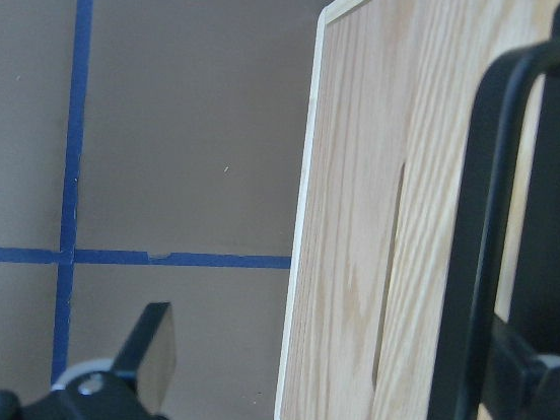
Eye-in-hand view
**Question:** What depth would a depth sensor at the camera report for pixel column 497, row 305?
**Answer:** The z-distance from the camera to pixel column 497, row 305 is 151 mm.

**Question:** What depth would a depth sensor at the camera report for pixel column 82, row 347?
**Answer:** The z-distance from the camera to pixel column 82, row 347 is 342 mm.

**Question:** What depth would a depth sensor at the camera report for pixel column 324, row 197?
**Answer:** The z-distance from the camera to pixel column 324, row 197 is 324 mm.

